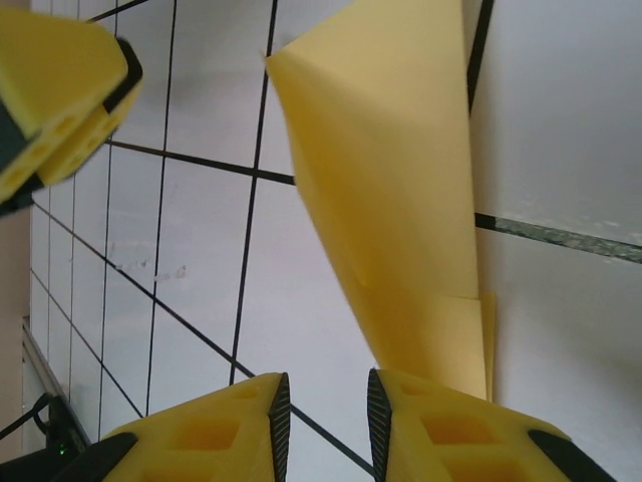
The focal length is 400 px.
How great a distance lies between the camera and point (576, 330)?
0.101 m

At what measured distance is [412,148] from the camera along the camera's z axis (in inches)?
5.09

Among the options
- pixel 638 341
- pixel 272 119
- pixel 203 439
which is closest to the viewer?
pixel 203 439

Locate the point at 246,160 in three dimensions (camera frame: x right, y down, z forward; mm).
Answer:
(-37, -42, 196)

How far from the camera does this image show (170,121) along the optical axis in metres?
0.250

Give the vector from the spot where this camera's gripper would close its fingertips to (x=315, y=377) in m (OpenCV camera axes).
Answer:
(-0.004, 0.022, 0.076)

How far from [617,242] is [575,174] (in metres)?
0.019

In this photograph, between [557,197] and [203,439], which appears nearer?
[203,439]

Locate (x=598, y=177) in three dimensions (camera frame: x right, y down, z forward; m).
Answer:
(0.068, -0.017, 0.096)

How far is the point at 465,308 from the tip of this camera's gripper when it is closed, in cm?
5.2

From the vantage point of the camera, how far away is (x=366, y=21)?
5.49 inches

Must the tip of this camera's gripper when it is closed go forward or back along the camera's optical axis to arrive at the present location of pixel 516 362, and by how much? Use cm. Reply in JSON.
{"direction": "forward", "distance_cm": 1.9}

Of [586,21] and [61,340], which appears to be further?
[61,340]

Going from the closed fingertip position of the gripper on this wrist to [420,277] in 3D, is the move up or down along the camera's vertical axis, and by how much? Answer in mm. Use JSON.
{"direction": "up", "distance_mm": 24}

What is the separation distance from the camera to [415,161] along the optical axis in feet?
0.423

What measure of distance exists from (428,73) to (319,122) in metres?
0.048

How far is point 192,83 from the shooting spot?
0.229 metres

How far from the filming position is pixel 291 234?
17.5cm

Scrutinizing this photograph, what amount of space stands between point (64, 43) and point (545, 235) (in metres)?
0.147

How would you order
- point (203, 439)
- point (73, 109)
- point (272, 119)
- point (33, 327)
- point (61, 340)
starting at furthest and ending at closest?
1. point (33, 327)
2. point (61, 340)
3. point (272, 119)
4. point (73, 109)
5. point (203, 439)

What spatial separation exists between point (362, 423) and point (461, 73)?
12.7cm

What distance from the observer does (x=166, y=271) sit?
0.263 m

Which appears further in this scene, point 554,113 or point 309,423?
point 309,423

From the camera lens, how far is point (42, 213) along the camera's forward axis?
19.90 inches

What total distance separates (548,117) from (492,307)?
0.054m

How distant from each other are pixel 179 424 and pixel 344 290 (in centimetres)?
9.4

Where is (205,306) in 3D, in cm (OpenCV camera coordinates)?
(-6.7, 3.6, 22.9)
